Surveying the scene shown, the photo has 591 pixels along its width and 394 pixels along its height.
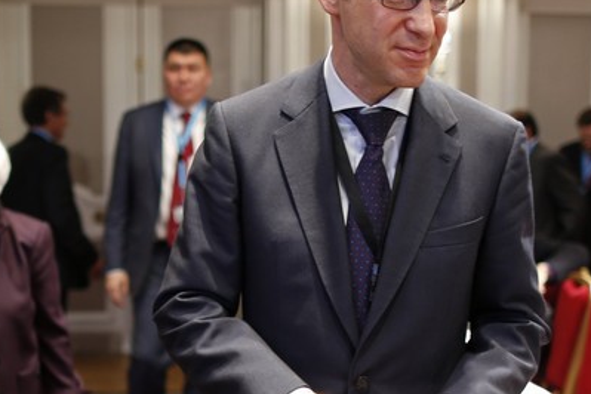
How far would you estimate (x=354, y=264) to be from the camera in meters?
1.43

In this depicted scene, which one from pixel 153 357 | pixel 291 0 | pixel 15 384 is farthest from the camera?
pixel 291 0

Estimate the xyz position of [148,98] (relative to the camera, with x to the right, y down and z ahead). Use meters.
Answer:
(-1.05, -0.70, 7.47)

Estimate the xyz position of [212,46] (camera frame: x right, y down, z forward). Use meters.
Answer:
(-0.60, -1.07, 7.59)

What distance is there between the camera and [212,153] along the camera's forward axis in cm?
146

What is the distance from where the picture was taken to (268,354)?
4.38 ft

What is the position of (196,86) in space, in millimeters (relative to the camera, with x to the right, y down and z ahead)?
(-415, -458, 4388)

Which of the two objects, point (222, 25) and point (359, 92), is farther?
point (222, 25)

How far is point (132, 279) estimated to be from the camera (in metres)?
4.33

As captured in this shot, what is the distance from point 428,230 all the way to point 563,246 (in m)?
4.03

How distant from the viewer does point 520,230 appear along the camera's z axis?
1483 mm

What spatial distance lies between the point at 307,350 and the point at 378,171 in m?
0.27

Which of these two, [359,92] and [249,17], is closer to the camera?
[359,92]

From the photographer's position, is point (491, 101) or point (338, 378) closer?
point (338, 378)

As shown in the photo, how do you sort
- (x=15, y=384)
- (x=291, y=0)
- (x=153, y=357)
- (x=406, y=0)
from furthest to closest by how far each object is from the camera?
(x=291, y=0)
(x=153, y=357)
(x=15, y=384)
(x=406, y=0)

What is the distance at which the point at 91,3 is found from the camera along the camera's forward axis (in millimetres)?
7426

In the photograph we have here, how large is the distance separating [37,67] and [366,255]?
6319 millimetres

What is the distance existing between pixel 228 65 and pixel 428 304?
6.30 m

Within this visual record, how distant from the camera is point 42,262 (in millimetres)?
2791

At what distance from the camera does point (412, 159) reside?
4.74 feet

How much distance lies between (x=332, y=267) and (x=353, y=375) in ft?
0.48

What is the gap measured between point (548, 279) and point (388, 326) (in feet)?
12.4

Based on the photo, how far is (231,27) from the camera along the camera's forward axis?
760 centimetres
